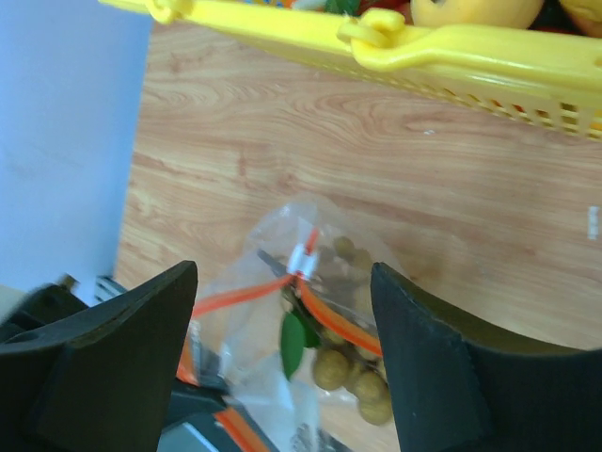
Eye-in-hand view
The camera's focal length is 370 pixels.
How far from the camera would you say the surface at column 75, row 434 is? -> Approximately 7.2 cm
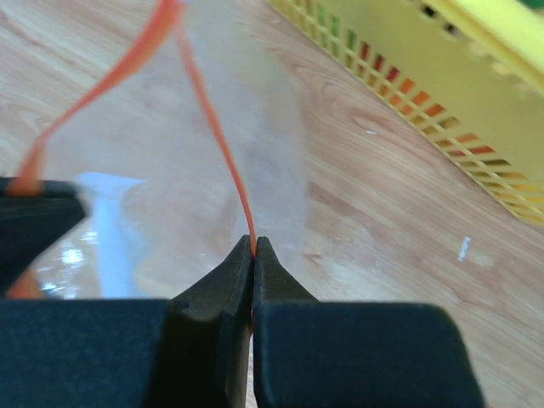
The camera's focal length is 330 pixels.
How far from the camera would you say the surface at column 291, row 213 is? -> Approximately 36.8 cm
